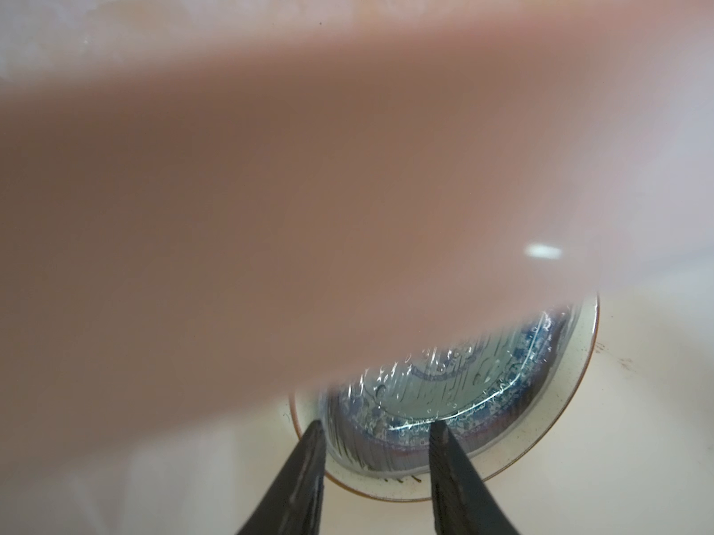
Question: What margin of depth does the surface at (x=643, y=47) have over the surface at (x=147, y=47)? Reply in plain English.
Answer: by 3.8 centimeters

Question: Find the depth of the surface at (x=174, y=214). Reply in plain English.
Answer: Roughly 17.7 centimeters from the viewpoint.

Question: How far is the surface at (x=457, y=494) from where the picture was taken? Reply in plain English.
Answer: Its depth is about 6.4 centimeters.

Question: I'd like the distance from the camera to the surface at (x=97, y=265). Reply in plain English.
Answer: It's about 17.8 centimeters away.

Question: distance the surface at (x=457, y=494) and the surface at (x=643, y=47)
Reply in plain English.
Answer: Just about 28.5 centimeters.

Question: What's the straight distance from the surface at (x=97, y=265) over to the surface at (x=174, y=214)? Reply in plain English.
Answer: About 4.9 centimeters.

Question: Does the surface at (x=232, y=96) sit beyond the 30 centimeters mark from the camera? Answer yes or no.
Answer: no

Question: Find the distance between the surface at (x=374, y=50) and the surface at (x=232, y=96). Reply in plain English.
Answer: The distance is about 8.0 centimeters.

